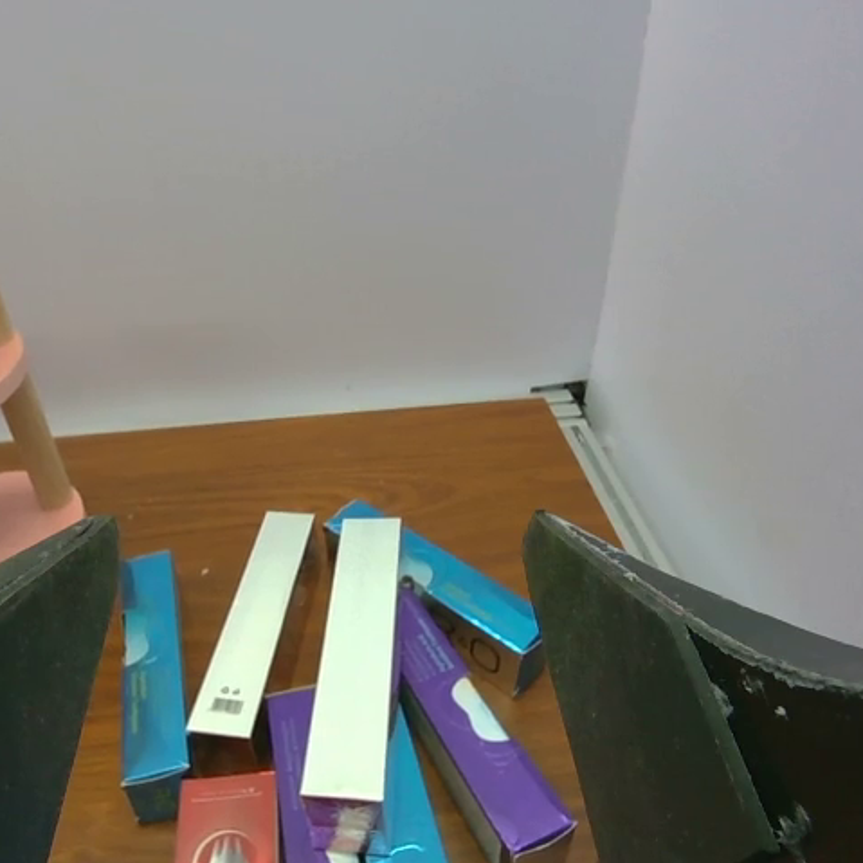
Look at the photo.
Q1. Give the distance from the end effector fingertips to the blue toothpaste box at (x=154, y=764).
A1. Straight-line range from the fingertips to the blue toothpaste box at (x=154, y=764): 33 cm.

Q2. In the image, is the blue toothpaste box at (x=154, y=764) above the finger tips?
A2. No.

